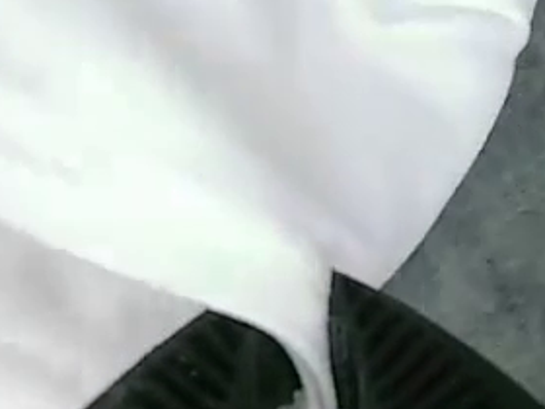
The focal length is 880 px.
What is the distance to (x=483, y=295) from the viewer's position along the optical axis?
0.897 ft

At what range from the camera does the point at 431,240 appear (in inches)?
10.53

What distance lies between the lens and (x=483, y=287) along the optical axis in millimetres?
273

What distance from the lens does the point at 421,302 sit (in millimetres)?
270

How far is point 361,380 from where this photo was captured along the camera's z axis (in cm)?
11.4

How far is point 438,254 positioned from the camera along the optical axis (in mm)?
269

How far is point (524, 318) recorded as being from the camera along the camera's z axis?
0.277m

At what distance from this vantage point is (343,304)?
0.129 m

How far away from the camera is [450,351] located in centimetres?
11.2
